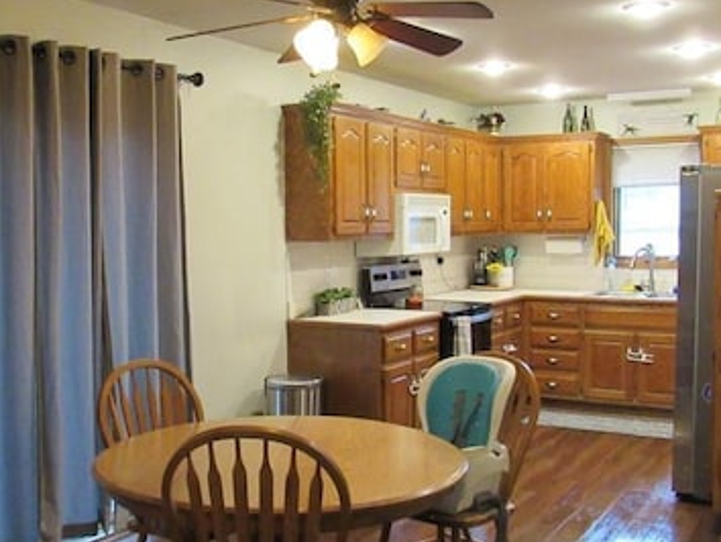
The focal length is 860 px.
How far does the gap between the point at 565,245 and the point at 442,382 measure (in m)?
4.29

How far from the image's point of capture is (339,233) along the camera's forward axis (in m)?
4.93

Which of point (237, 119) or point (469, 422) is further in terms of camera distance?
point (237, 119)

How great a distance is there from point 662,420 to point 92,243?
4.37 m

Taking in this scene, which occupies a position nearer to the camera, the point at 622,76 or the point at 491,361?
the point at 491,361

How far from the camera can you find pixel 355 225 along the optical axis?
506cm

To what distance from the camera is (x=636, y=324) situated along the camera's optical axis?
6.28 meters

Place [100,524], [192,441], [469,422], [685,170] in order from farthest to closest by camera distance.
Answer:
1. [685,170]
2. [100,524]
3. [469,422]
4. [192,441]

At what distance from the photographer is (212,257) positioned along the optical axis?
4.43 meters

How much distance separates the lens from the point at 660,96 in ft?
21.9

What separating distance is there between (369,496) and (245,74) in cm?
301

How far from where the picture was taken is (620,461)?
5.28 metres

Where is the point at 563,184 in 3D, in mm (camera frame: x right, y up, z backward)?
(1588, 678, -6865)

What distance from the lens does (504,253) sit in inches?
291

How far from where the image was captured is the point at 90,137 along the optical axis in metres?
3.62

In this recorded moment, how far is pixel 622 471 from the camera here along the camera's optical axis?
16.6 feet

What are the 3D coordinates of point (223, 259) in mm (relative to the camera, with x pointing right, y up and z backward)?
(-724, 58, -4498)

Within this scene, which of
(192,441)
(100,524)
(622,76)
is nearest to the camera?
(192,441)

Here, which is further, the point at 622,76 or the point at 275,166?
the point at 622,76

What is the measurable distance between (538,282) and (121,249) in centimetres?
445

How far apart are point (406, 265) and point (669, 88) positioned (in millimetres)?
2391

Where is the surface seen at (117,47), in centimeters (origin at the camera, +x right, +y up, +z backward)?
(-111, 101, -389)

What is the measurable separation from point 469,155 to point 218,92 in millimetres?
2582
